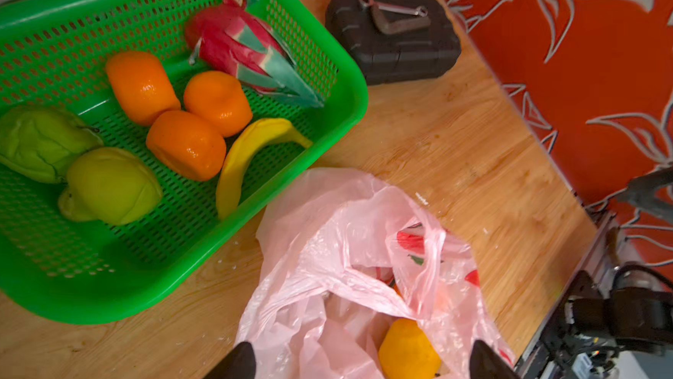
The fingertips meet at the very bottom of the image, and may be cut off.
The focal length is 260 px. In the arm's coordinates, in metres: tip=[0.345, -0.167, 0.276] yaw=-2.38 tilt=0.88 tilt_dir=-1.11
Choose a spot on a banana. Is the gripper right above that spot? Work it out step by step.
Banana: at (267, 132)
Going straight down, the gripper lands at: (300, 329)
Offset right in the picture ≈ -0.053 m
Offset up in the picture ≈ 0.222 m
Picture right, in the arm's axes = (cos(yaw), sin(yaw)) = (cos(-2.38), sin(-2.38)) = (-0.724, -0.690)
Picture up, in the arm's axes = (-sin(yaw), cos(yaw)) = (0.690, -0.724)
Move = offset right × picture right + offset up × picture up = -0.053 × (-0.724, -0.690) + 0.222 × (0.690, -0.724) = (0.192, -0.124) m
New position = tip + move = (0.345, -0.167) + (0.192, -0.124) = (0.537, -0.291) m
Distance to move = √(0.192² + (-0.124)²) = 0.229 m
Lined up (within 0.02 m)? 0.229 ≥ 0.02, so no
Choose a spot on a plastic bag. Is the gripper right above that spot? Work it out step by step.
Plastic bag: at (345, 232)
Going straight down, the gripper lands at: (300, 329)
Offset right in the picture ≈ 0.022 m
Offset up in the picture ≈ 0.069 m
Picture right, in the arm's axes = (cos(yaw), sin(yaw)) = (cos(-2.38), sin(-2.38)) = (-0.724, -0.690)
Picture up, in the arm's axes = (-sin(yaw), cos(yaw)) = (0.690, -0.724)
Move = offset right × picture right + offset up × picture up = 0.022 × (-0.724, -0.690) + 0.069 × (0.690, -0.724) = (0.032, -0.065) m
New position = tip + move = (0.345, -0.167) + (0.032, -0.065) = (0.377, -0.232) m
Distance to move = √(0.032² + (-0.065)²) = 0.072 m
Lined up (within 0.02 m)? 0.072 ≥ 0.02, so no
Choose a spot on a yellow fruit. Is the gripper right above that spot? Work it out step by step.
Yellow fruit: at (409, 358)
Going straight down, the gripper lands at: (300, 329)
Offset right in the picture ≈ 0.131 m
Offset up in the picture ≈ -0.034 m
Picture right, in the arm's axes = (cos(yaw), sin(yaw)) = (cos(-2.38), sin(-2.38)) = (-0.724, -0.690)
Picture up, in the arm's axes = (-sin(yaw), cos(yaw)) = (0.690, -0.724)
Move = offset right × picture right + offset up × picture up = 0.131 × (-0.724, -0.690) + (-0.034) × (0.690, -0.724) = (-0.118, -0.066) m
New position = tip + move = (0.345, -0.167) + (-0.118, -0.066) = (0.227, -0.233) m
Distance to move = √((-0.118)² + (-0.066)²) = 0.135 m
Lined up (within 0.02 m)? 0.135 ≥ 0.02, so no
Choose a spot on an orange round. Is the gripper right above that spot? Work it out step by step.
Orange round: at (215, 100)
Going straight down, the gripper lands at: (300, 329)
Offset right in the picture ≈ -0.112 m
Offset up in the picture ≈ 0.234 m
Picture right, in the arm's axes = (cos(yaw), sin(yaw)) = (cos(-2.38), sin(-2.38)) = (-0.724, -0.690)
Picture up, in the arm's axes = (-sin(yaw), cos(yaw)) = (0.690, -0.724)
Move = offset right × picture right + offset up × picture up = -0.112 × (-0.724, -0.690) + 0.234 × (0.690, -0.724) = (0.243, -0.092) m
New position = tip + move = (0.345, -0.167) + (0.243, -0.092) = (0.588, -0.259) m
Distance to move = √(0.243² + (-0.092)²) = 0.260 m
Lined up (within 0.02 m)? 0.260 ≥ 0.02, so no
